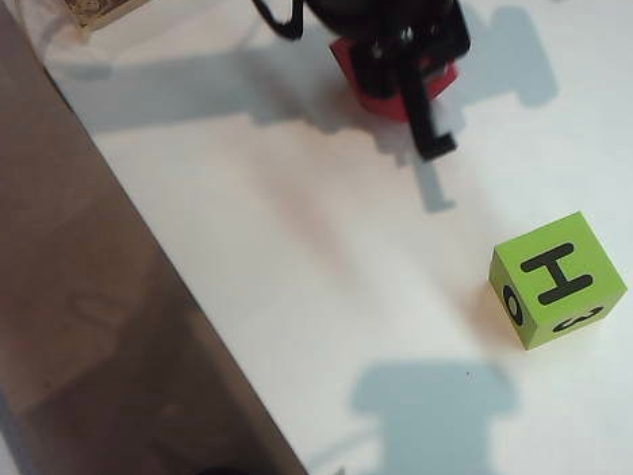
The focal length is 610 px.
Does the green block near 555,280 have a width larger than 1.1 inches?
yes
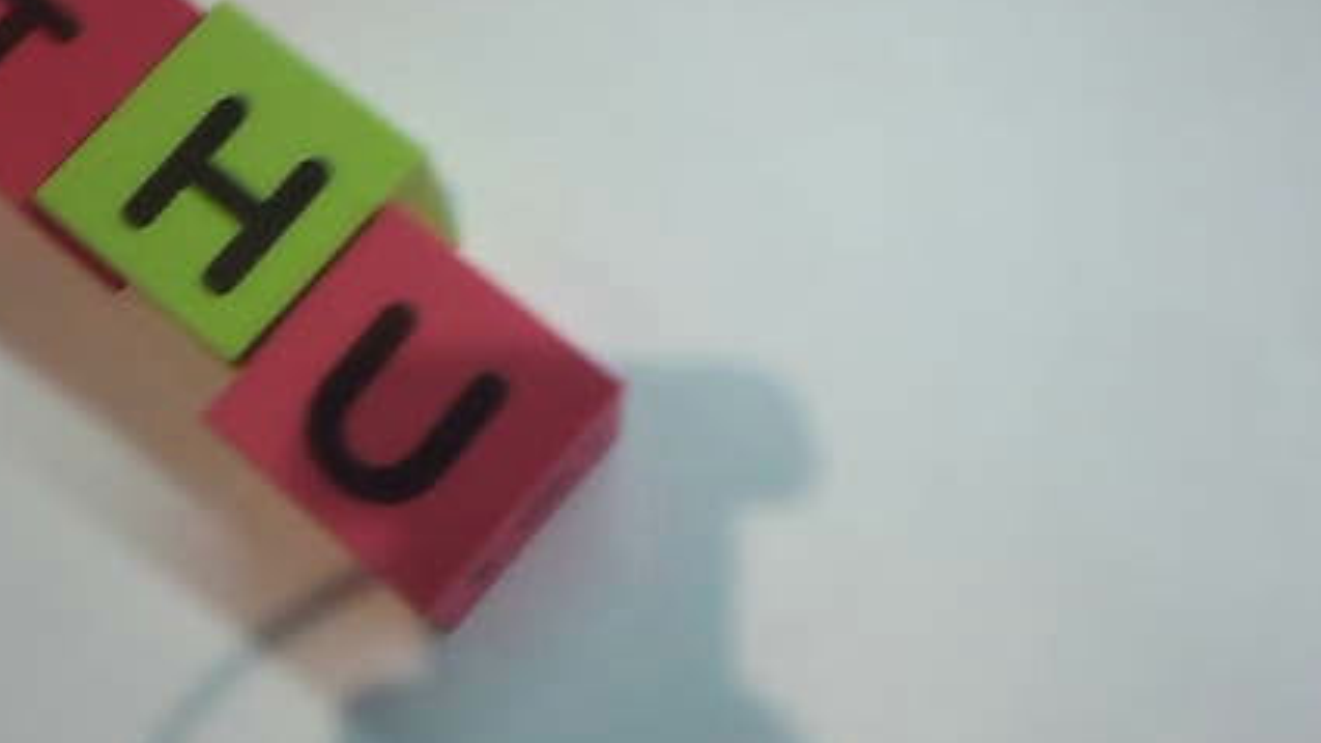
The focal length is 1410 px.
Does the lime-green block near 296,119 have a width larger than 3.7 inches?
no
